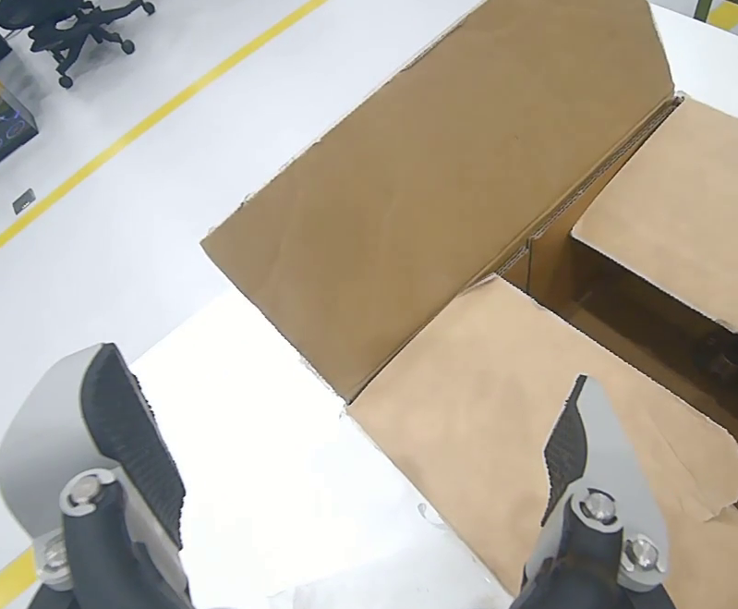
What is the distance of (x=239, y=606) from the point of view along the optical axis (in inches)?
13.88

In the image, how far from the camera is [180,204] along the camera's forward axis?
5.435 feet

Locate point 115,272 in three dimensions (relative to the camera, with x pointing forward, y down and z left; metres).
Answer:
(1.560, -0.119, 0.906)

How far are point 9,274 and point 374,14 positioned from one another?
184.8cm

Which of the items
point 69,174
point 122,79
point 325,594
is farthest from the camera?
point 122,79

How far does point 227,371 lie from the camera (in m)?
0.48

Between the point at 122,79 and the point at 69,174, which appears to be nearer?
the point at 69,174

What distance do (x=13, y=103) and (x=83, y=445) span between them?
2.88 m

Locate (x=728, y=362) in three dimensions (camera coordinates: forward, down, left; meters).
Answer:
(0.357, 0.046, -0.294)

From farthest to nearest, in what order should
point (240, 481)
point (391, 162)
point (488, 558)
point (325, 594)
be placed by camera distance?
point (240, 481)
point (325, 594)
point (391, 162)
point (488, 558)

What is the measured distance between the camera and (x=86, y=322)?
4.821 feet

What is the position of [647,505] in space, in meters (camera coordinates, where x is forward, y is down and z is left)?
(0.085, 0.040, -0.056)

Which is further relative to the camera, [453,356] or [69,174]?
[69,174]

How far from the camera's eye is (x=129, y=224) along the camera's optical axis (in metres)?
1.68

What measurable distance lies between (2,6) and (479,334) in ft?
10.23

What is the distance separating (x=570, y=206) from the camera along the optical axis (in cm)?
29.7

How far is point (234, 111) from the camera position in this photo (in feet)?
6.12

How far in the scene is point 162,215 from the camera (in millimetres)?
1651

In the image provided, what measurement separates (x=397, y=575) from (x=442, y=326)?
22.3 cm

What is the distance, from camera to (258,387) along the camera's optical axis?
1.523ft

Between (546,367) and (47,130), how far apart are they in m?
2.77

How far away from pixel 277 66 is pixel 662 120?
6.385 feet

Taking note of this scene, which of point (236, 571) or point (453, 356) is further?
point (236, 571)
